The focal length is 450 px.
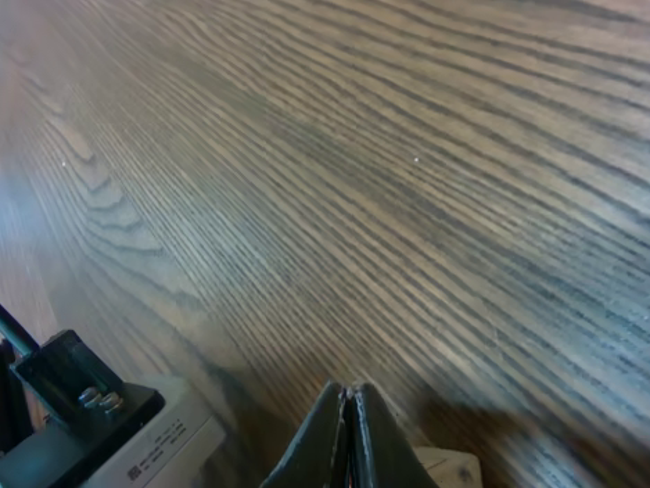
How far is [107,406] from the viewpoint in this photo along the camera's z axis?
14.4 centimetres

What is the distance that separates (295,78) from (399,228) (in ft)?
0.267

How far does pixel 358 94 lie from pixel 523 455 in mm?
118

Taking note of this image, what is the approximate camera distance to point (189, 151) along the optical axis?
0.229m

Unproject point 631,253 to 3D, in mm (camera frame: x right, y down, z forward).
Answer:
(66, 2, 93)

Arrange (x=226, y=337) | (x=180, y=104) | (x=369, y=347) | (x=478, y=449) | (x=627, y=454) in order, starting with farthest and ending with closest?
(x=180, y=104)
(x=226, y=337)
(x=369, y=347)
(x=478, y=449)
(x=627, y=454)

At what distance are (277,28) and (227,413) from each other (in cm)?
16.1

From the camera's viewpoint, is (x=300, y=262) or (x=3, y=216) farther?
(x=3, y=216)

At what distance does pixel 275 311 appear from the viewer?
0.560ft

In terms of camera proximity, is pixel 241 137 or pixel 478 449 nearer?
pixel 478 449

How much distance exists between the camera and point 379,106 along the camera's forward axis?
14.6cm

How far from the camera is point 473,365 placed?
0.375ft

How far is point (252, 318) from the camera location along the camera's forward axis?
179mm

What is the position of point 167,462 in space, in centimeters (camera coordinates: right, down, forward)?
(-4.8, 6.7, 14.0)

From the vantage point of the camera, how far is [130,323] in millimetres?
252

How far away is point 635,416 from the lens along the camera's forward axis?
0.089 m

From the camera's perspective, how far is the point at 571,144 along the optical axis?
10.3cm

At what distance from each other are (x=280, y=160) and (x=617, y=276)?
123mm

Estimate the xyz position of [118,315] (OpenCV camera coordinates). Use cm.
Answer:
(-11.9, 4.1, 26.5)

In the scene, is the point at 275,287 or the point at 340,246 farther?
the point at 275,287

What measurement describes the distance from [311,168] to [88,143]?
24.2 cm

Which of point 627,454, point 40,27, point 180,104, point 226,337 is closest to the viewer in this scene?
point 627,454

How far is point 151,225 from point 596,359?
0.220 metres
